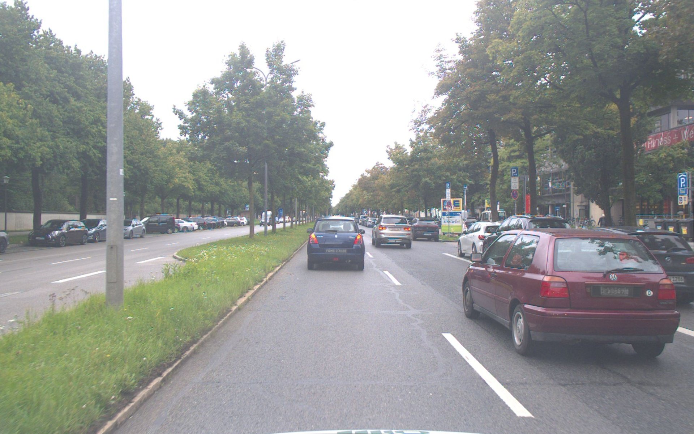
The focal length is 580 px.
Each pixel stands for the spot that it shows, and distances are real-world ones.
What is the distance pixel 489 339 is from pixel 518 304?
0.87 meters

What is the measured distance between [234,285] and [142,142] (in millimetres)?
41496

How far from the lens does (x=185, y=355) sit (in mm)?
6047

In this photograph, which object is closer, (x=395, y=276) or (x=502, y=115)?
(x=395, y=276)

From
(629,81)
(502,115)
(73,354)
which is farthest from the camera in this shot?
(502,115)

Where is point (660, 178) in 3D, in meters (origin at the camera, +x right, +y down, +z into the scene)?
(27.57, -2.95, 52.21)

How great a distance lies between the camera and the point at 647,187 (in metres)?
51.0

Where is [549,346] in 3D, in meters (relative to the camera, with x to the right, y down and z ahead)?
(1.99, 1.28, 5.91)

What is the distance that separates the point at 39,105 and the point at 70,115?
4394mm

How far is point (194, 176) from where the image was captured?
78.3 meters

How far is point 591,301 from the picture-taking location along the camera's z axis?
5.56 meters

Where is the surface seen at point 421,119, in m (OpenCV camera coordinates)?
(3.85, -5.00, 32.72)

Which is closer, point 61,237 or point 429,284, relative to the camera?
point 429,284

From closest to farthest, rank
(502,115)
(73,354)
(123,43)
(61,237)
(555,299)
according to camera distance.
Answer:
(73,354), (555,299), (123,43), (502,115), (61,237)

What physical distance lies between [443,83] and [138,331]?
2018cm

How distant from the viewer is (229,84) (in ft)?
97.3

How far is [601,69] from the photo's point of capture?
15.2 m

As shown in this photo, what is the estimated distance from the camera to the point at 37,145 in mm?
30150

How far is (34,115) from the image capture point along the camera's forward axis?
31769 mm

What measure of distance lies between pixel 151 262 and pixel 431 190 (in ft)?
120

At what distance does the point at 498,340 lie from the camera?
733 cm

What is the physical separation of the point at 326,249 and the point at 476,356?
9742 mm

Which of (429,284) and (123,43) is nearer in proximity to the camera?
(123,43)
